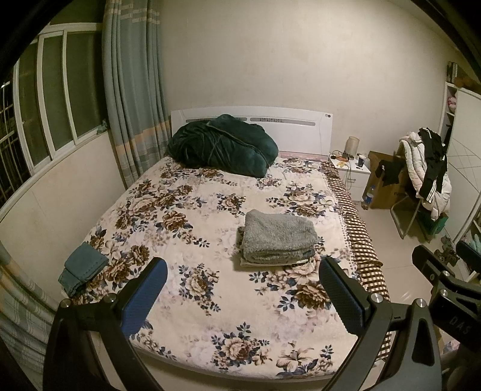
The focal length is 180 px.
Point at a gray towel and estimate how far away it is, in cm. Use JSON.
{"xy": [278, 236], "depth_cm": 78.6}
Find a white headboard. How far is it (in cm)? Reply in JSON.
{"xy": [301, 126], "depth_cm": 170.4}
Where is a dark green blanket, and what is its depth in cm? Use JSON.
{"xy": [222, 149], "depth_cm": 142.2}
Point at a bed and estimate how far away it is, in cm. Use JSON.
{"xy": [210, 192], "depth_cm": 122.5}
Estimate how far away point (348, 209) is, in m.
1.070
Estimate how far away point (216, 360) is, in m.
0.460
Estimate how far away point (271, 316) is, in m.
0.601
